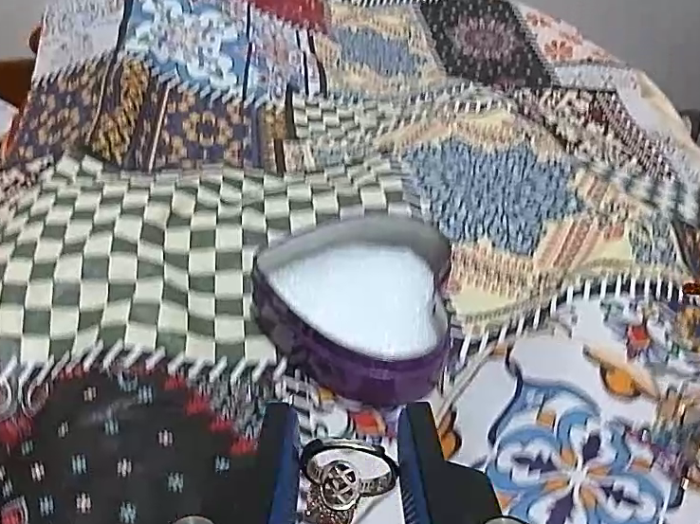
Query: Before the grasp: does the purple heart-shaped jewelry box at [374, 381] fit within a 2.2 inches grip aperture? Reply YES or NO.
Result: NO.
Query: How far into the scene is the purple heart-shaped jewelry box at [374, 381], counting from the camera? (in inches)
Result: Approx. 9.8 inches.
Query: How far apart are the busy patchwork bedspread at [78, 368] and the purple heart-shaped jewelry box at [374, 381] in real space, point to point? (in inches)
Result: Approx. 5.3 inches.
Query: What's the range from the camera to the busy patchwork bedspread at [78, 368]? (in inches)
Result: Approx. 9.7 inches.
